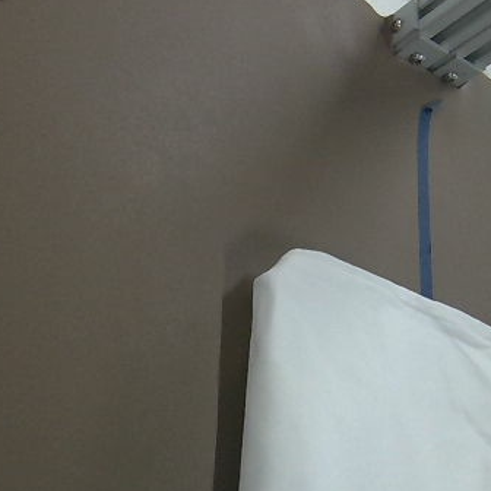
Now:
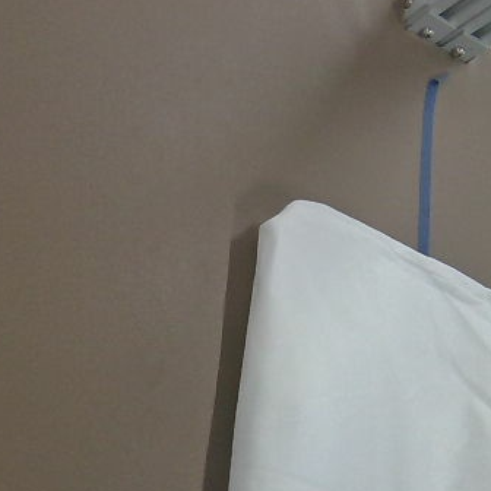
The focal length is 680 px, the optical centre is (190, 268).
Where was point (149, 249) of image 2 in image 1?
[133, 313]
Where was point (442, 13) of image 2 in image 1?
[433, 38]
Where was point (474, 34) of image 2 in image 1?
[466, 58]
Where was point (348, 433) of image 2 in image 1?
out of view
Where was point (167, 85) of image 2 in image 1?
[145, 128]
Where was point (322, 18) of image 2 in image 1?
[307, 47]
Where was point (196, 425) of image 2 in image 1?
out of view
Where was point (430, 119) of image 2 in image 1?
[425, 149]
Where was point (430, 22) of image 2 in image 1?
[420, 47]
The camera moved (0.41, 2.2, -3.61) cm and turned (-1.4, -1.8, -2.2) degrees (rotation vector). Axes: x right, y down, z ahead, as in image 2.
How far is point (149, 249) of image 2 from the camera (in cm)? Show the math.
Match in image 1: (133, 313)
Lens distortion: small
Without the rotation = (133, 313) rotated by (1.4, 1.8, 2.2) degrees = (153, 294)
Parallax in y = 294 − 249 = 45 px
Pixels from centre = 294 − 268 = 26 px
Depth = (focal length × move down − pixels from centre × move ahead) / parallax = (680 × 2.2 − 26 × (-3.61)) / 45 = (1496 − (-93.86)) / 45 = 1589.86 / 45 = 35.3 cm
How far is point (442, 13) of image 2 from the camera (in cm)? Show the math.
Match in image 1: (433, 38)
Lens distortion: small
Without the rotation = (433, 38) rotated by (1.4, 1.8, 2.2) degrees = (469, 27)
Parallax in x = 469 − 442 = 27 px
Pixels from centre = 469 − 190 = 279 px
Depth = (focal length × move right − pixels from centre × move ahead) / parallax = (680 × 0.41 − 279 × (-3.61)) / 27 = (278.8 − (-1007.19)) / 27 = 1285.99 / 27 = 47.6 cm
